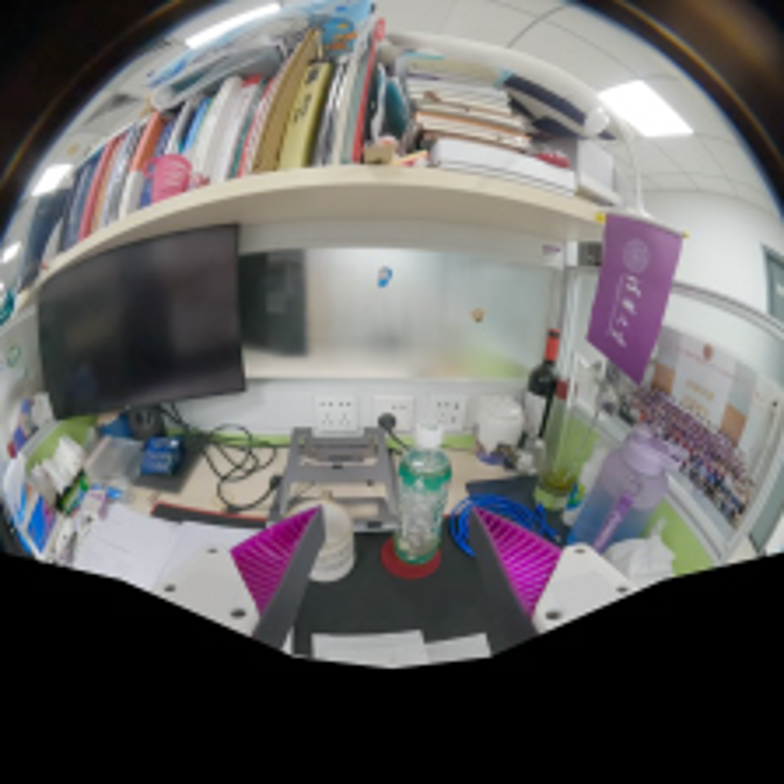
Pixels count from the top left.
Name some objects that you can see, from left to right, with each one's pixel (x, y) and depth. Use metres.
1. red round coaster: [414, 572], 0.365 m
2. clear green plastic bottle: [425, 474], 0.308 m
3. book: [456, 155], 0.252 m
4. blue coiled cable: [509, 509], 0.473 m
5. dark wine bottle: [544, 379], 0.556 m
6. purple water bottle: [621, 502], 0.265 m

